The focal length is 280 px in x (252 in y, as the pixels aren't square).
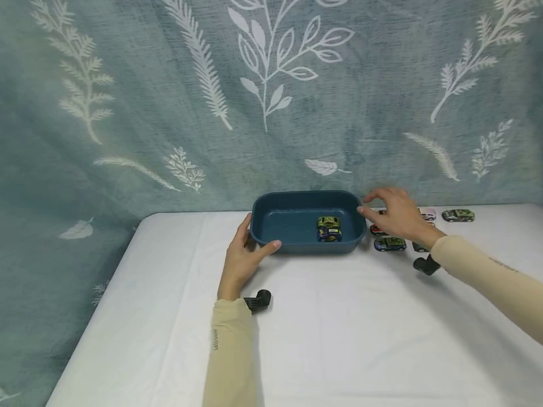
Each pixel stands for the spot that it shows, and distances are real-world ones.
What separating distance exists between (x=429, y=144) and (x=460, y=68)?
0.490 ft

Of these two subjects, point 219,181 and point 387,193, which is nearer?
point 387,193

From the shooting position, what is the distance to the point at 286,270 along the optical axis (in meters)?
0.59

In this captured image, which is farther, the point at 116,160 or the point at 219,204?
the point at 219,204

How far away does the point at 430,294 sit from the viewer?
51.5 centimetres

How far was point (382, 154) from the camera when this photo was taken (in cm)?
56.3

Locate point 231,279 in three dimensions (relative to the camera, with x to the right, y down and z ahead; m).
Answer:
(-0.073, 0.156, 0.518)

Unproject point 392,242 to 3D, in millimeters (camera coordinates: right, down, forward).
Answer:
(256, 92, 586)

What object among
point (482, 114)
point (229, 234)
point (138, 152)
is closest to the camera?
point (482, 114)

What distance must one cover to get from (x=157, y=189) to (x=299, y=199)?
1.152 feet

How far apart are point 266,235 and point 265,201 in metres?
0.10

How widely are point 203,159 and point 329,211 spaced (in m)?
0.32

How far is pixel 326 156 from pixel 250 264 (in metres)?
0.28

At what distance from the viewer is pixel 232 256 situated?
21.53 inches

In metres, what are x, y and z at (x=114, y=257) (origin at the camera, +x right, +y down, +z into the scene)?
(-0.364, 0.140, 0.662)

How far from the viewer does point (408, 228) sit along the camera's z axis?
1.576 feet

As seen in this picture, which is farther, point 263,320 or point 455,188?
point 455,188

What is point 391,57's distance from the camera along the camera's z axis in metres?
0.39

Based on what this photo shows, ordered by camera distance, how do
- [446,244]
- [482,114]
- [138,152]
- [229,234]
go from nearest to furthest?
1. [446,244]
2. [482,114]
3. [138,152]
4. [229,234]

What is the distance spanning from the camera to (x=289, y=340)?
485mm

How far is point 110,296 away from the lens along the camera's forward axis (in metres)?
0.60

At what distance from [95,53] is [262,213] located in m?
0.46

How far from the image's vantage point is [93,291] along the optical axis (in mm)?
610
